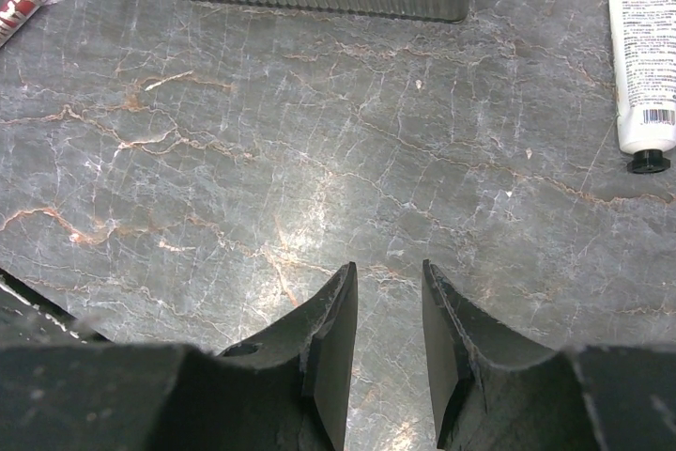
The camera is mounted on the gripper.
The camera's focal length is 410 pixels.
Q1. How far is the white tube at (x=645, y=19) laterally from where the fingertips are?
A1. 13.1 centimeters to the right

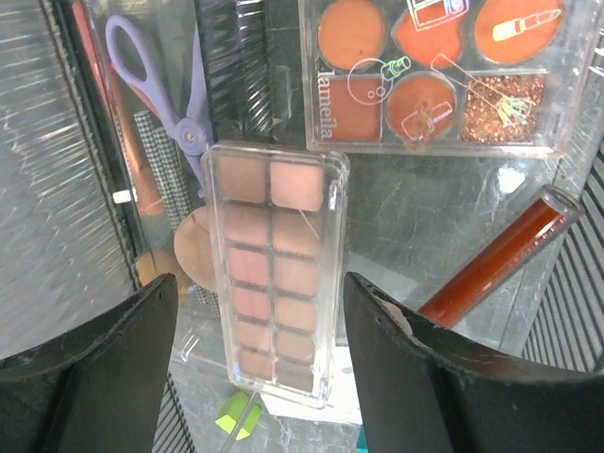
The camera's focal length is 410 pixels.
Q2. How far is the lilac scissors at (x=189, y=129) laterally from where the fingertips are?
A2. 3.3 centimeters to the left

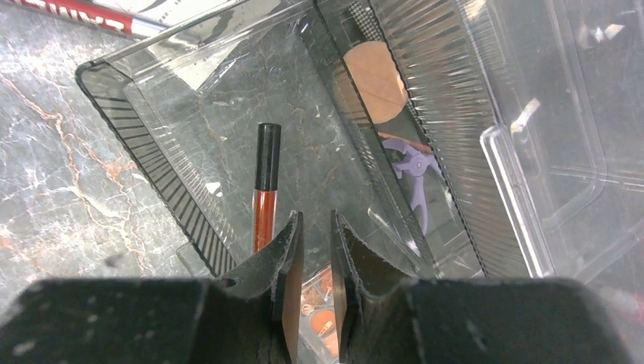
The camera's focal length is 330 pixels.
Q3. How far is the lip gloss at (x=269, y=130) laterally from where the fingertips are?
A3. 2.7 centimeters to the left

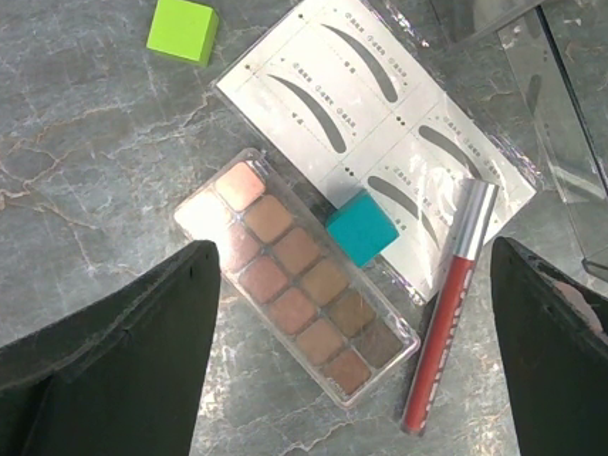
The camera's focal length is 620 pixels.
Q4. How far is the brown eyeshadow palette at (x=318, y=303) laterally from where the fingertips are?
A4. 1.8 centimeters to the left

